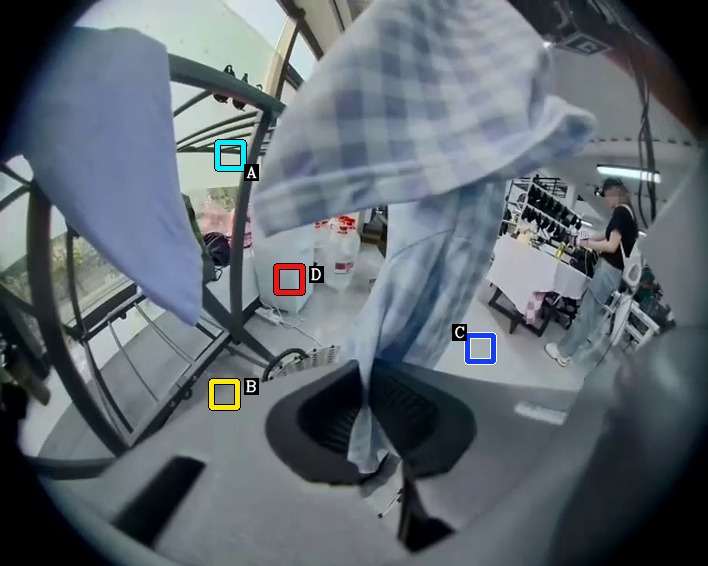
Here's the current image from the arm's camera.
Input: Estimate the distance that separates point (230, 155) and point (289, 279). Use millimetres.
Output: 957 mm
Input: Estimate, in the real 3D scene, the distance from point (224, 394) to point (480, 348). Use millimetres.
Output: 1545 mm
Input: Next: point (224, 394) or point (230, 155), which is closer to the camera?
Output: point (224, 394)
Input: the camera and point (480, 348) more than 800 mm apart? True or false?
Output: true
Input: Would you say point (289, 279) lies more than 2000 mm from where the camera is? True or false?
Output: false
